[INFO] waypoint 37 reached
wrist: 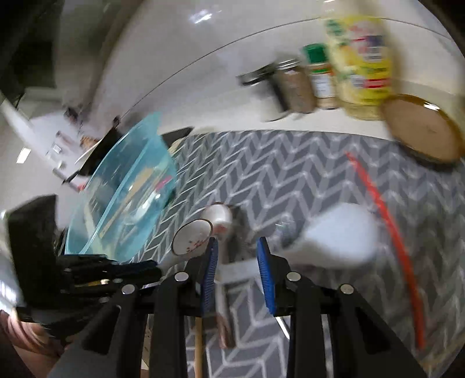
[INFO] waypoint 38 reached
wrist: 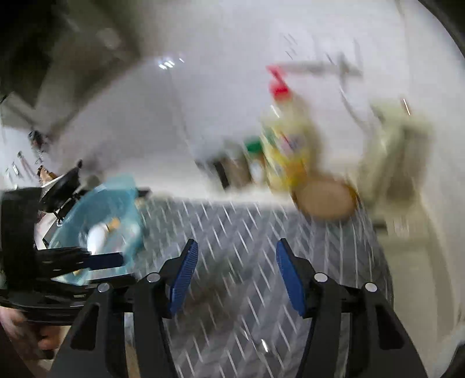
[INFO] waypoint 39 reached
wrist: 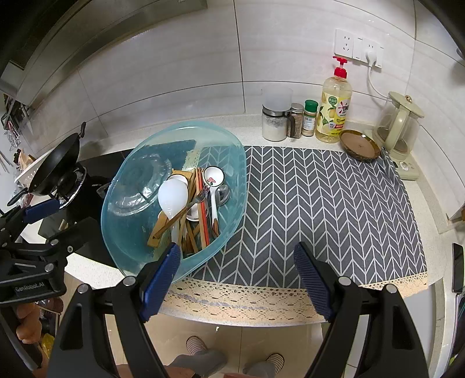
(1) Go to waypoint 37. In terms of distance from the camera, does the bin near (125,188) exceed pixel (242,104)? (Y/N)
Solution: N.
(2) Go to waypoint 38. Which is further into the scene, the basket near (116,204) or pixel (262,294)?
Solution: The basket near (116,204).
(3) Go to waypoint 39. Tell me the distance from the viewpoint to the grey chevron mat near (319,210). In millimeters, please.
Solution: Roughly 349 millimetres.
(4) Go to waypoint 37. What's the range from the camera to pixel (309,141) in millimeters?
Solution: Roughly 224 millimetres.
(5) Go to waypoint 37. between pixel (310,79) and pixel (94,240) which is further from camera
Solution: Pixel (310,79).
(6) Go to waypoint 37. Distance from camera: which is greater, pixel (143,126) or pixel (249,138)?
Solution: Pixel (143,126).
